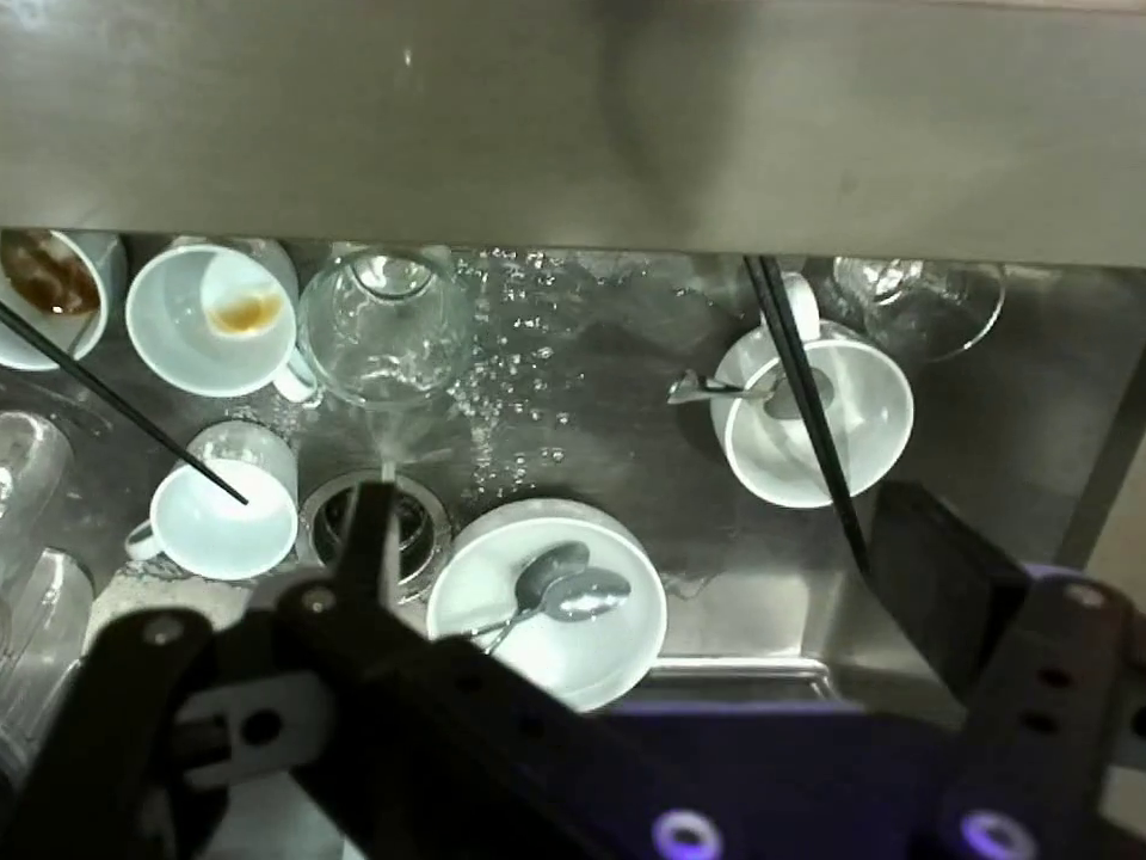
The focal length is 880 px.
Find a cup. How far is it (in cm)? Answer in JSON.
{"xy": [223, 539], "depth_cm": 56.4}
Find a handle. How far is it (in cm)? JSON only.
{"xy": [143, 547], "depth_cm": 59.8}
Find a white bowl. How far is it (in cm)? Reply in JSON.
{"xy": [584, 661], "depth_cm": 64.7}
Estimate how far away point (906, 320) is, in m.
0.522
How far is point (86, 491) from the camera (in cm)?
59.7
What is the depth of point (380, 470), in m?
0.617
